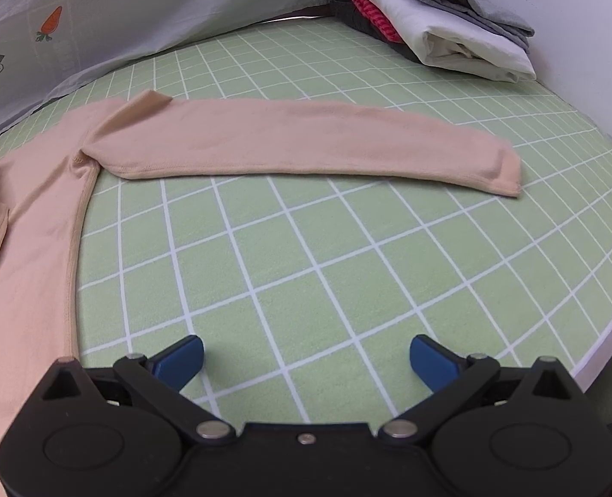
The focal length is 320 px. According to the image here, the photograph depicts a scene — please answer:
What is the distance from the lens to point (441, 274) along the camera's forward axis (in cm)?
17.3

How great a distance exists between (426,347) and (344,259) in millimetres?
79

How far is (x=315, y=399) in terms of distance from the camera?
0.135 meters

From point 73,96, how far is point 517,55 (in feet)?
2.222

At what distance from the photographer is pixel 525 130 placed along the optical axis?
0.908 feet

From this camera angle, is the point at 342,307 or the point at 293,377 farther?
the point at 342,307

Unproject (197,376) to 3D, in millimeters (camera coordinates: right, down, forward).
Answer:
(-54, 63, 142)

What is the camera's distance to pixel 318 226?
0.642 ft

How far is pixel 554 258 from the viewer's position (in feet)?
0.581

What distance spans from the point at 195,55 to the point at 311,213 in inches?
15.43

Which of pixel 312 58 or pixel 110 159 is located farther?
pixel 312 58

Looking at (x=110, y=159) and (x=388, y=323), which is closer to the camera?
(x=388, y=323)

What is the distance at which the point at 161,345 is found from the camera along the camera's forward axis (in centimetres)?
15.1

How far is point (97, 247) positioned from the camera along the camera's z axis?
191 mm

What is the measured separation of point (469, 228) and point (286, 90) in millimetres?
232

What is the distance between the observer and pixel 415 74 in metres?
0.345

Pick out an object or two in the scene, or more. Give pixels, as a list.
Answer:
- grey carrot-print sheet [88,26]

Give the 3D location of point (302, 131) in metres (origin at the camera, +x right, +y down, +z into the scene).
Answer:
(-0.003, -0.099, 0.257)
